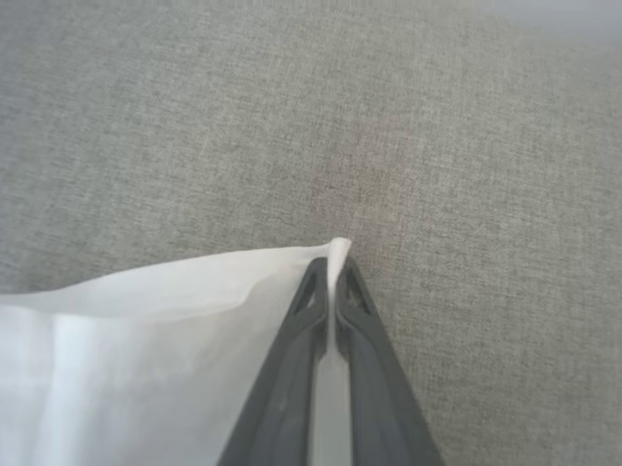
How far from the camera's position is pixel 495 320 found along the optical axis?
0.087 m

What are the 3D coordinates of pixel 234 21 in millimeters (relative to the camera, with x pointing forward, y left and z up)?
(119, 27, 74)

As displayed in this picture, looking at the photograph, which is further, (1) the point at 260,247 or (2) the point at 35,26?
(2) the point at 35,26

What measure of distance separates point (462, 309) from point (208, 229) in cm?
7.8

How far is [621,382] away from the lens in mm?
81

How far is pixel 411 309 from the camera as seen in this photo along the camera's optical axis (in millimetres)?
89

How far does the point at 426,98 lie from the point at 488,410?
100 mm

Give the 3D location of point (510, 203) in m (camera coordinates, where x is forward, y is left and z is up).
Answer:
(0.096, -0.064, 0.010)

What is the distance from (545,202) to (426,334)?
2.30 inches

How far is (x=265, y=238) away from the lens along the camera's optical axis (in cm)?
9.6

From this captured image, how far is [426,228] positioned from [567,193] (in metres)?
0.051

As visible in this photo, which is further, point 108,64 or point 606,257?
point 108,64

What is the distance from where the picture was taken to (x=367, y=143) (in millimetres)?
102

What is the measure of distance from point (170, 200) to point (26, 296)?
0.162ft

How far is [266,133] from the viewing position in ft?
0.342

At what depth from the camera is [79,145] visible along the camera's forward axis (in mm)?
106

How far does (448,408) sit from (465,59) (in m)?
0.117

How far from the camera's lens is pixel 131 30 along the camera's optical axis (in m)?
0.119

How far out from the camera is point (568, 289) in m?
0.089

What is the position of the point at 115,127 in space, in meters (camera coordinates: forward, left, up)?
(0.107, 0.060, 0.033)
